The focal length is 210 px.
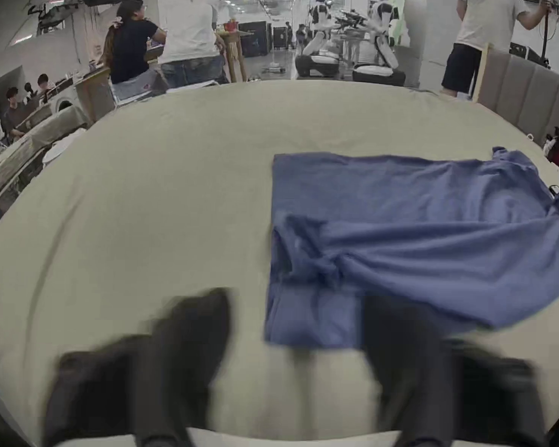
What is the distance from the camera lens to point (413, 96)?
0.639m

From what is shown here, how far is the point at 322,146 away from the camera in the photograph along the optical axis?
357 mm

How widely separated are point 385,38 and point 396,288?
10.135ft

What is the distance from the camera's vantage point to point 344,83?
2.401 feet

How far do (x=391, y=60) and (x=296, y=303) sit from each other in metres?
3.163

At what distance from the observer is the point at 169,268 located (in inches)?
8.16

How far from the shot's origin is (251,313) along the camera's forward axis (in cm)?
17.6

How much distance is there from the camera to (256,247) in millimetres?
222

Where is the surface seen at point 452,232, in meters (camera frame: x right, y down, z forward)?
(0.202, 0.017, 0.199)

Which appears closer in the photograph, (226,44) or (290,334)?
(290,334)

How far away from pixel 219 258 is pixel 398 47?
3.902 meters

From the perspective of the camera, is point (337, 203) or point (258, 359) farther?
point (337, 203)

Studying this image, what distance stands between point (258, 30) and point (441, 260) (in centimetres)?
783.4

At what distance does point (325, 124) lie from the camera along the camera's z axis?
427mm

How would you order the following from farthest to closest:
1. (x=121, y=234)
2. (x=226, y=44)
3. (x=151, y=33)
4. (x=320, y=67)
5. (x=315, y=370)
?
(x=320, y=67) > (x=226, y=44) > (x=151, y=33) > (x=121, y=234) > (x=315, y=370)

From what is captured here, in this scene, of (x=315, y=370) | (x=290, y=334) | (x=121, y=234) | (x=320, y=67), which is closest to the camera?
(x=315, y=370)

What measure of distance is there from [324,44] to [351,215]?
384.0 cm

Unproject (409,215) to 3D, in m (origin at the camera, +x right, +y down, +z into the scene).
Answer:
(0.156, -0.006, 0.228)

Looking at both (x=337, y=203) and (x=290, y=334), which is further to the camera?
(x=337, y=203)

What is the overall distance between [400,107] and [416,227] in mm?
527

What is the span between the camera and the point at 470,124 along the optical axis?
47.4 centimetres

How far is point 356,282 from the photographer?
18.8 centimetres

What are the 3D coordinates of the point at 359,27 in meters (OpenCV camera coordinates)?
(0.993, -2.479, 1.820)
